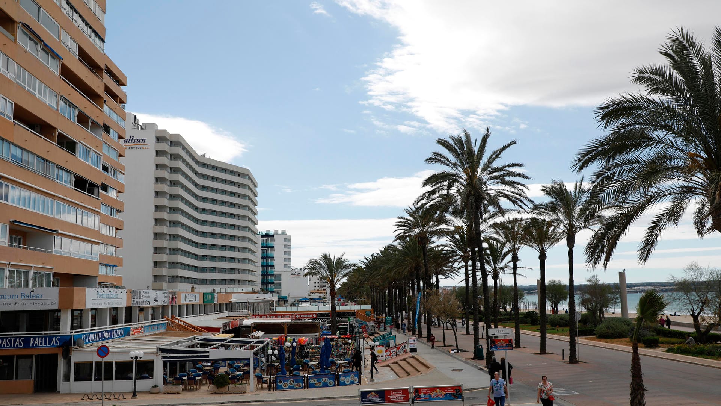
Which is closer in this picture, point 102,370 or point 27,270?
point 102,370

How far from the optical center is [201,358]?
2712 cm

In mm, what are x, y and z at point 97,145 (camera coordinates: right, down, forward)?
(-20500, -4486, 41906)

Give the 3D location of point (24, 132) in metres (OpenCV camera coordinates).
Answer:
(-19.39, -4.08, 31.05)

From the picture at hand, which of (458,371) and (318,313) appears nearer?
(458,371)

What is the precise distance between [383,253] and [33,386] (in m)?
52.7

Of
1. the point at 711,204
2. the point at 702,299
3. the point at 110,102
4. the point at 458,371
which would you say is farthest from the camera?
the point at 110,102

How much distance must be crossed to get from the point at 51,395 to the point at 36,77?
741 inches

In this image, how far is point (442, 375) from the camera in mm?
28391

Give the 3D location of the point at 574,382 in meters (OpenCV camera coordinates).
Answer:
(9.96, 8.32, 25.05)

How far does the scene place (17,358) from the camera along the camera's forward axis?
2683 cm

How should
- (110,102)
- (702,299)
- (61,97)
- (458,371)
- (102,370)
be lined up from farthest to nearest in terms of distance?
(110,102), (702,299), (61,97), (458,371), (102,370)

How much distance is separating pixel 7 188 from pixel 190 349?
13.6 meters

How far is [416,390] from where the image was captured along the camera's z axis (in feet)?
62.5

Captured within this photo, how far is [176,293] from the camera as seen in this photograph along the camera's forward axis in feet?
183

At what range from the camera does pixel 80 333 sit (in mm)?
27344

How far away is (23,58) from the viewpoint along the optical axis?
31297 mm

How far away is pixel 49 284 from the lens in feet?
112

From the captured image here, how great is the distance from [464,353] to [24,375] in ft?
92.7

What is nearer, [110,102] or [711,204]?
[711,204]

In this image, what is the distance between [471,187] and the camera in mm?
34500

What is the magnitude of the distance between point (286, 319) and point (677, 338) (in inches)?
1474

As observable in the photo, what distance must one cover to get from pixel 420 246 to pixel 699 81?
134 ft
